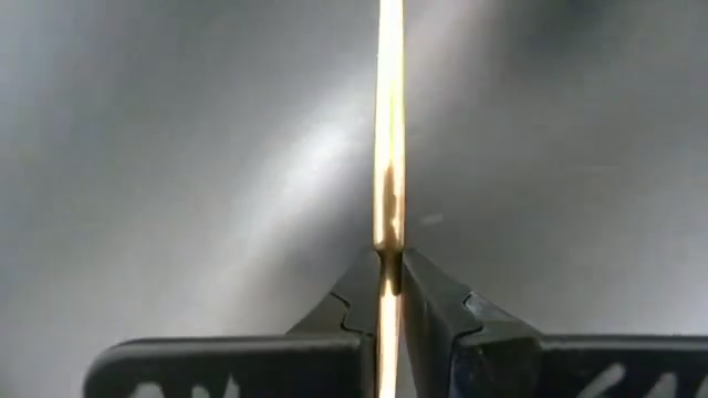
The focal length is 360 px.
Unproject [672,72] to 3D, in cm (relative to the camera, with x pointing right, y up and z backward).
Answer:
(14.9, 6.2, -16.8)

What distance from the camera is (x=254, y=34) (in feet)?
0.554

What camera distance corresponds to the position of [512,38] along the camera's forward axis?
16.9 cm

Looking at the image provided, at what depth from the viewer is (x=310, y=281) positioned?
0.167 meters

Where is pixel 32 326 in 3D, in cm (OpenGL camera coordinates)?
(-15.2, -5.8, -16.5)

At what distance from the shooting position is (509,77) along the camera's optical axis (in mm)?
168

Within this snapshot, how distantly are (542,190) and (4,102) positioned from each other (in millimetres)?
256

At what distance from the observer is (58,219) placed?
166 mm

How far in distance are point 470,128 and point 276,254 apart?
108 millimetres

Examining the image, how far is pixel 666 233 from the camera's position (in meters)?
0.167

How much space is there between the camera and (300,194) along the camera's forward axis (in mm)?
168

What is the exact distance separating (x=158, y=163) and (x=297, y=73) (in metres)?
0.077

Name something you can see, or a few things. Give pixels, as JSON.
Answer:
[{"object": "thin gold stick", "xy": [387, 145]}]

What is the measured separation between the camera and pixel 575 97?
0.168m

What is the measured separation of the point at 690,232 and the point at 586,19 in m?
0.112
